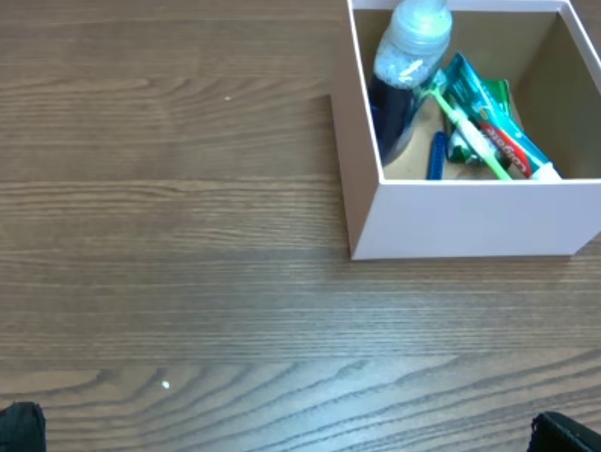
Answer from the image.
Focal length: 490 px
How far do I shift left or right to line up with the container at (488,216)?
13.5 centimeters to the right

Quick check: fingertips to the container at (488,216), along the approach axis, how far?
24.4 centimeters

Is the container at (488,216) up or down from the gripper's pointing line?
down

